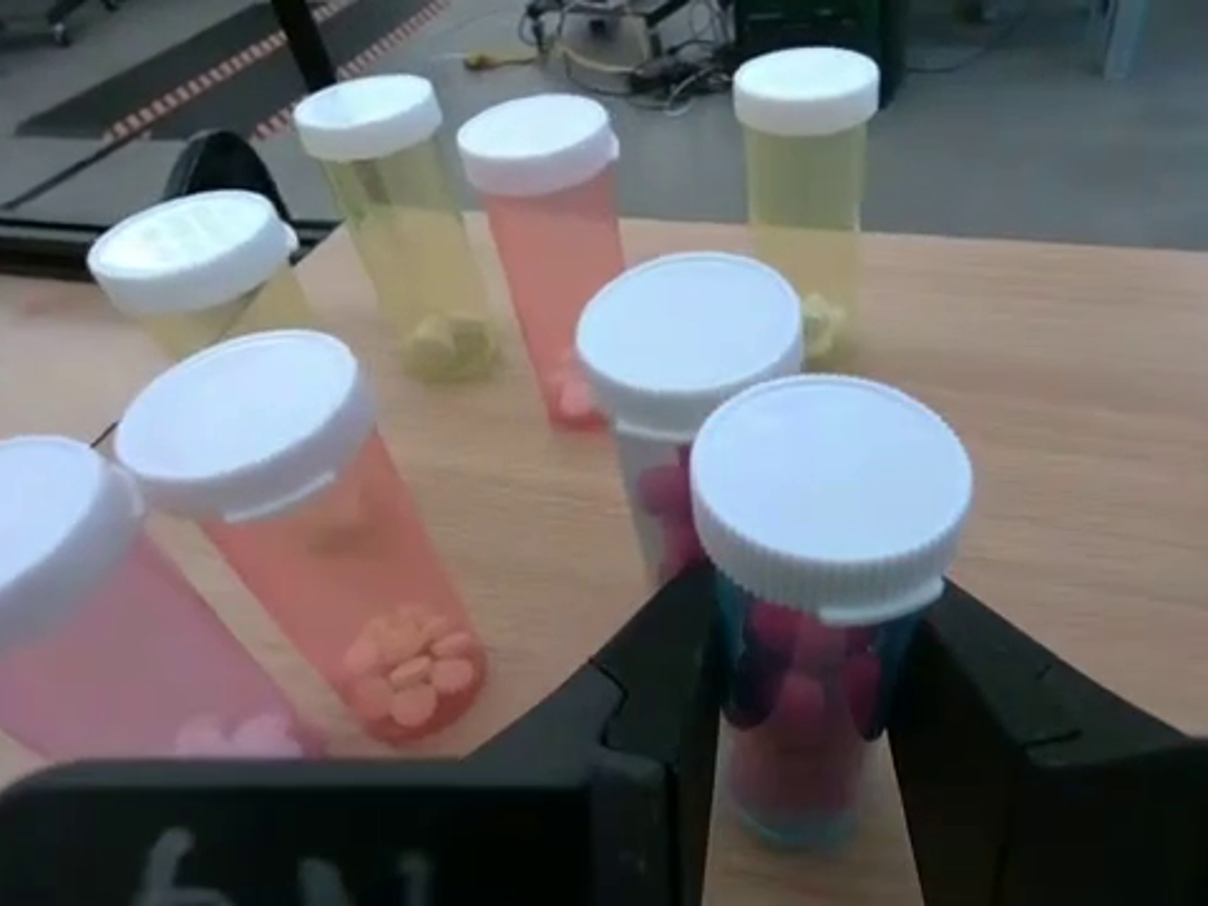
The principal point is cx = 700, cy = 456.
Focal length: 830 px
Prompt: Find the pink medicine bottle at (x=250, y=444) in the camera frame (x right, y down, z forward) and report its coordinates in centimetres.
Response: (-5.0, -0.1, 9.3)

